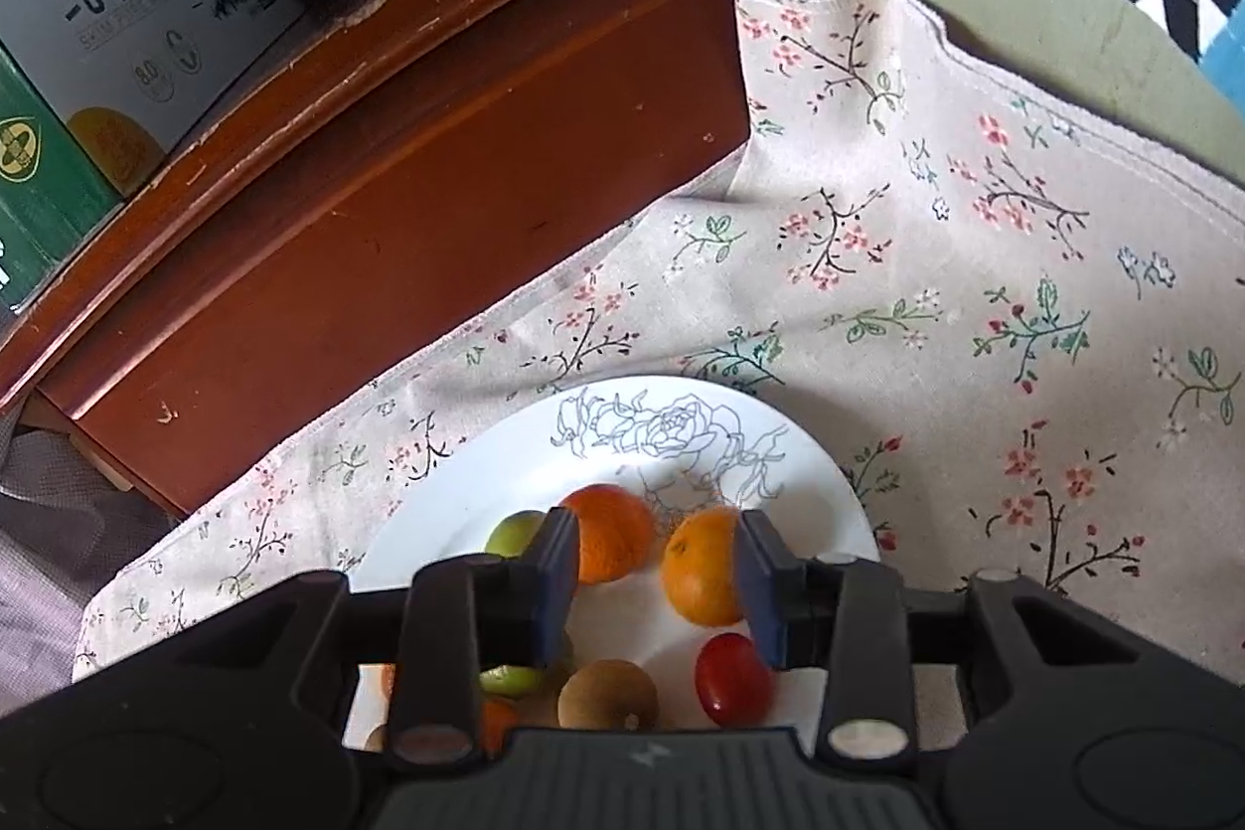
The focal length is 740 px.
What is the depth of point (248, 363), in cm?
33.5
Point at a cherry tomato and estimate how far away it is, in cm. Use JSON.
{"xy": [731, 679], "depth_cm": 17.8}
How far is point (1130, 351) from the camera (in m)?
0.18
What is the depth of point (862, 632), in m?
0.08
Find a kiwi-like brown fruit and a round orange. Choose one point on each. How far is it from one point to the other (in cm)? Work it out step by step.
Kiwi-like brown fruit: pixel (607, 694), depth ~ 18.2 cm
Round orange: pixel (704, 567), depth ~ 19.2 cm
Gap across the image ~ 4.3 cm
Depth gap = 19.2 - 18.2 = 1.0 cm
Distance = sqrt(gap across the image**2 + depth gap**2) = sqrt(4.3**2 + 1.0**2) = 4.4 cm
